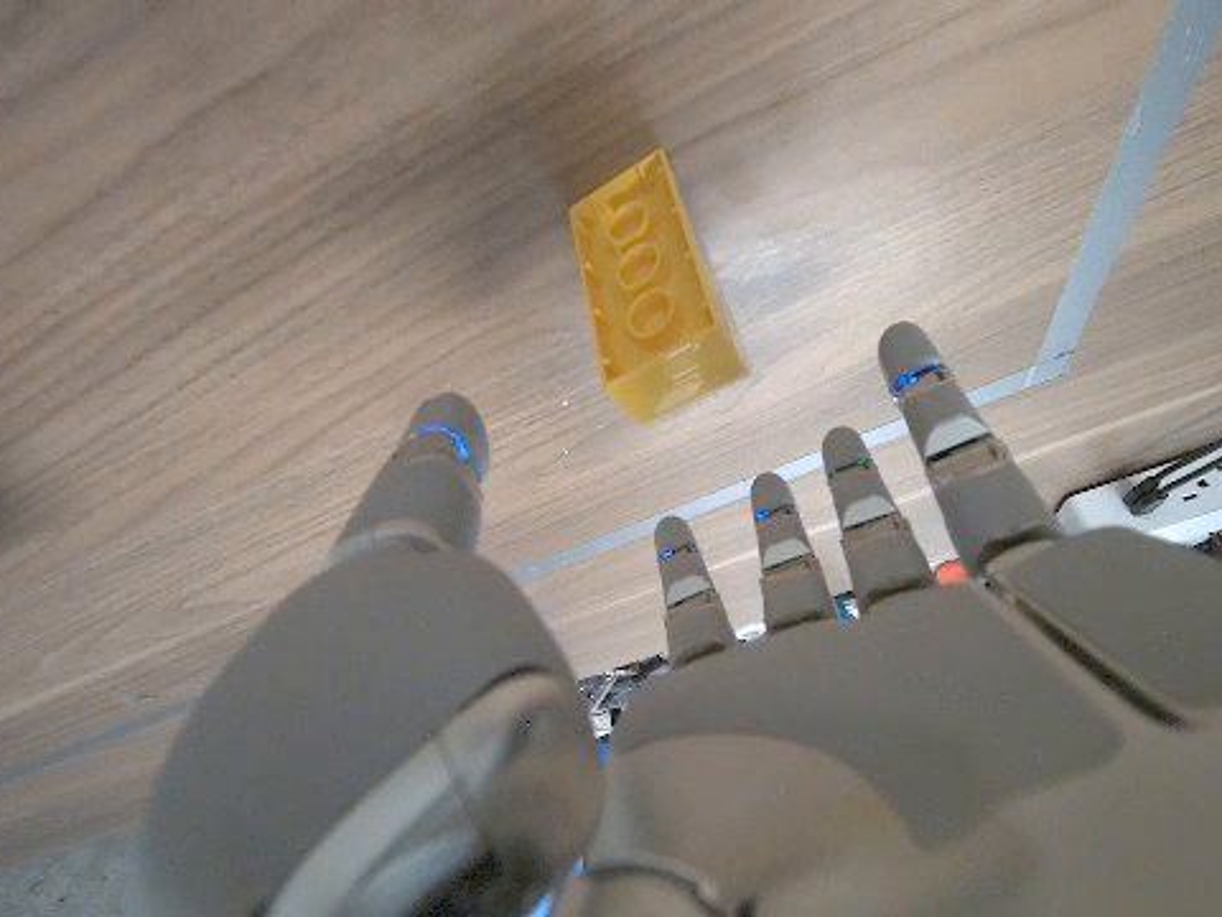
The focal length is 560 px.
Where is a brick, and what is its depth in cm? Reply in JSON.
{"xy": [655, 284], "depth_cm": 14.4}
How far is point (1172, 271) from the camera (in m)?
0.253
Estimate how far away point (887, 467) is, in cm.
35.1
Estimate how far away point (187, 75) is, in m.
0.123
